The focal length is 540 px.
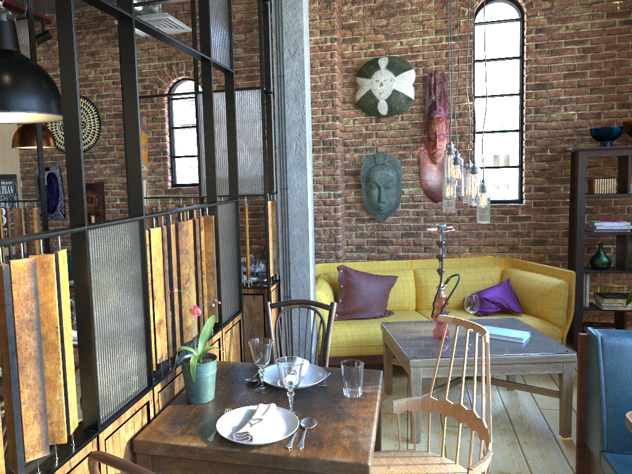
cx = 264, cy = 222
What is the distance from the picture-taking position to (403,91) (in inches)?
186

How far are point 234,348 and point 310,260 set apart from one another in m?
1.03

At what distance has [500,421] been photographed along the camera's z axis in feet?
10.9

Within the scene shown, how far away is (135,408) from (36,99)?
57.3 inches

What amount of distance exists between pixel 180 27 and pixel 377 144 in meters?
2.09

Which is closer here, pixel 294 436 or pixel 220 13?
pixel 294 436

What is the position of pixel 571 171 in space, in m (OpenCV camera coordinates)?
(2.51, -0.42, 4.45)

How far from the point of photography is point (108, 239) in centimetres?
167

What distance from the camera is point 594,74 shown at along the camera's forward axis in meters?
4.43

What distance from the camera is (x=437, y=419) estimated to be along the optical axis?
337 cm

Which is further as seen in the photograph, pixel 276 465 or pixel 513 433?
pixel 513 433

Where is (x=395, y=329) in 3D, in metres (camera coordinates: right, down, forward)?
(0.86, 0.70, 3.58)

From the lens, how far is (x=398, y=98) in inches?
186

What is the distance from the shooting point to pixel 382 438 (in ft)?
10.4

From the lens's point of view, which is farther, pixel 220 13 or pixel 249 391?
pixel 220 13

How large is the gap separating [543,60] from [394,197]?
5.39ft

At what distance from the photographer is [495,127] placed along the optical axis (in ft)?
15.7

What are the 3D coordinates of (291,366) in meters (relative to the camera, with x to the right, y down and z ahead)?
(0.09, 0.48, 1.81)

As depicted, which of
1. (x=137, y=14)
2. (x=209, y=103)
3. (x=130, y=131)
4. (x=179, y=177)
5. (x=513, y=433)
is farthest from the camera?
(x=179, y=177)

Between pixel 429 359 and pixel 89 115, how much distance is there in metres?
4.18

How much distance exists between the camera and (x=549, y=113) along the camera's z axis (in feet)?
14.9

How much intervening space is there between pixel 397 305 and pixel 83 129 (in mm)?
3585

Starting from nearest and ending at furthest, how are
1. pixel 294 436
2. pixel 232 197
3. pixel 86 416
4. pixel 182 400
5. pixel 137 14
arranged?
1. pixel 86 416
2. pixel 294 436
3. pixel 182 400
4. pixel 232 197
5. pixel 137 14
